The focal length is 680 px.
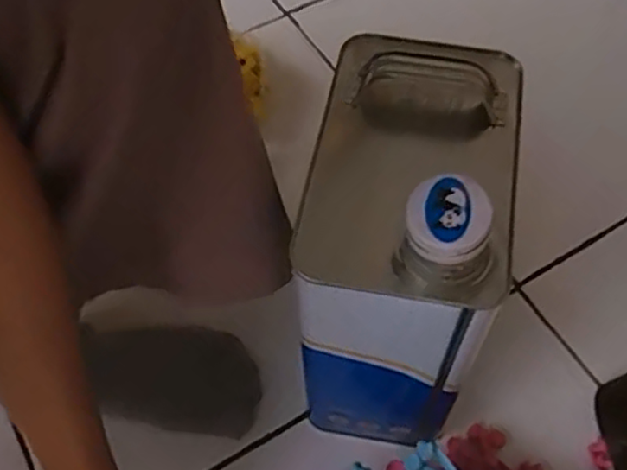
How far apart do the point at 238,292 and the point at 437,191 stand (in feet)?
0.395

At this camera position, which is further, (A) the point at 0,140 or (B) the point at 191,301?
(B) the point at 191,301

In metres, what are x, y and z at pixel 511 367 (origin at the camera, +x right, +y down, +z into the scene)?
(0.161, 0.108, 0.548)

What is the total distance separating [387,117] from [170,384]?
28.3cm

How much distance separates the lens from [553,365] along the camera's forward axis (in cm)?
53.9

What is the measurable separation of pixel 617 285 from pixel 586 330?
6.2 centimetres

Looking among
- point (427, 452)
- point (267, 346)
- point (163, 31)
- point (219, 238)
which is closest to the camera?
point (163, 31)

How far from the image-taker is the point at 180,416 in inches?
20.68

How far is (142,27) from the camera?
0.844 feet

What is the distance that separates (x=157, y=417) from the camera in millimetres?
525

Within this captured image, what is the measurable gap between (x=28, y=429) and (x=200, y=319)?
0.739 ft

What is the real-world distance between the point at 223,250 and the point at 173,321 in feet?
0.794

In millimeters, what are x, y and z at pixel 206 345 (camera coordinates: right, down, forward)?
(-86, 88, 551)

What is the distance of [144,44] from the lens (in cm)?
26.0

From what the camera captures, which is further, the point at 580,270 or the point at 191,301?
the point at 580,270

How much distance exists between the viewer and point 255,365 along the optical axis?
542mm

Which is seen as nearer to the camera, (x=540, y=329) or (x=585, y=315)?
(x=540, y=329)

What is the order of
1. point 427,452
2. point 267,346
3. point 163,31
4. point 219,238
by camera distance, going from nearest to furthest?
point 163,31 → point 219,238 → point 427,452 → point 267,346

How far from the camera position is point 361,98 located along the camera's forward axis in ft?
1.263

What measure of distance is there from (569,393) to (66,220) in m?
0.395

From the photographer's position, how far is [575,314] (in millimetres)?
760

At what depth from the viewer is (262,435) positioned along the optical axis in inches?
20.32

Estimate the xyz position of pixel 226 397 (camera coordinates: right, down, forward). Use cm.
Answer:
(-6.7, 12.6, 53.2)
